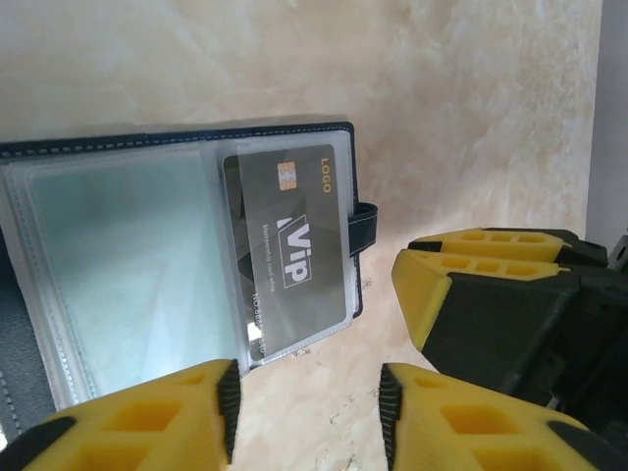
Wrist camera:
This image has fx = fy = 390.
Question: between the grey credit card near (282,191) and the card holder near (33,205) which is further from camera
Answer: Farther: the grey credit card

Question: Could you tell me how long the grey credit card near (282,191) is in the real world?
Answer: Looks like 8.7 cm.

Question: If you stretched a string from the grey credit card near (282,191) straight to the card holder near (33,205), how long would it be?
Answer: My estimate is 8.5 cm.

